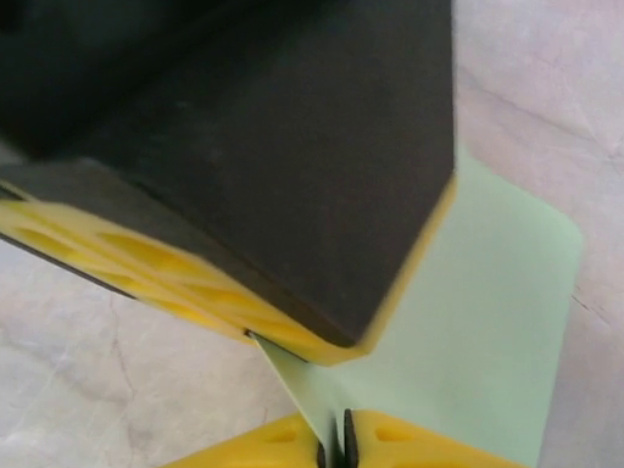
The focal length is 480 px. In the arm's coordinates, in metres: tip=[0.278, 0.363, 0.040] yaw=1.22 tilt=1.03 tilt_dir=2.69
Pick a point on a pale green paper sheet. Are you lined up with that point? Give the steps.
Pale green paper sheet: at (462, 365)
Going straight down, the gripper lands at: (338, 434)
Gap right in the picture ~ 0.040 m
Gap up in the picture ~ 0.025 m
Picture right, in the arm's axes = (cos(yaw), sin(yaw)) = (cos(1.22), sin(1.22)) = (0.344, 0.939)
Picture up, in the arm's axes = (-sin(yaw), cos(yaw)) = (-0.939, 0.344)
Move = gap right * picture right + gap up * picture up = 0.040 * (0.344, 0.939) + 0.025 * (-0.939, 0.344) = (-0.010, 0.046) m
New position = tip + move = (0.278, 0.363) + (-0.010, 0.046) = (0.268, 0.409) m
Length of the move = sqrt((-0.010)**2 + 0.046**2) = 0.047 m
Lined up (within 0.02 m)? 0.047 >= 0.02, so no
